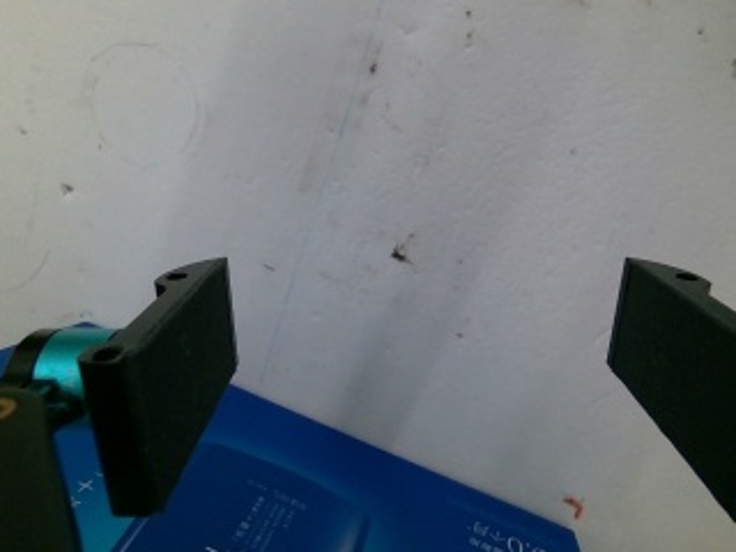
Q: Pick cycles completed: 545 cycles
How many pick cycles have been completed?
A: 545 cycles
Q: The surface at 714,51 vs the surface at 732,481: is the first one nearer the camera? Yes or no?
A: No
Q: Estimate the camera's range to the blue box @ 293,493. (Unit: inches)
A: About 7.0 in
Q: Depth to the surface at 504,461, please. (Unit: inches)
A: About 8.6 in
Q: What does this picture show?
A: Two black gripper fingers are held open above a scuffed white surface, with a blue printed package at the bottom of the view.
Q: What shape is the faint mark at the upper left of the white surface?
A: The faint mark is roughly a circle.
